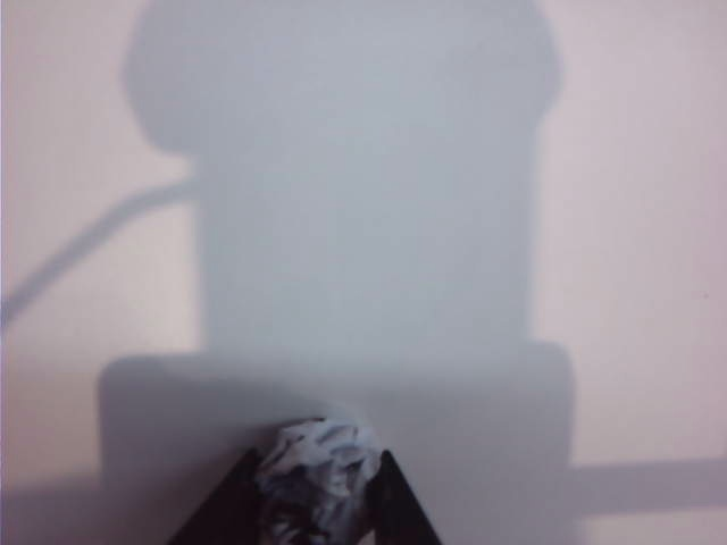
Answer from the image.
pixel (x=377, y=444) depth from viewpoint = 111 millimetres
pixel (x=58, y=525)–pixel (x=549, y=387) distance = 108 millimetres
d(pixel (x=159, y=336), pixel (x=649, y=463)) = 111 millimetres
pixel (x=649, y=463) z distance from camera = 118 millimetres
pixel (x=186, y=294) distance from lens = 104 millimetres
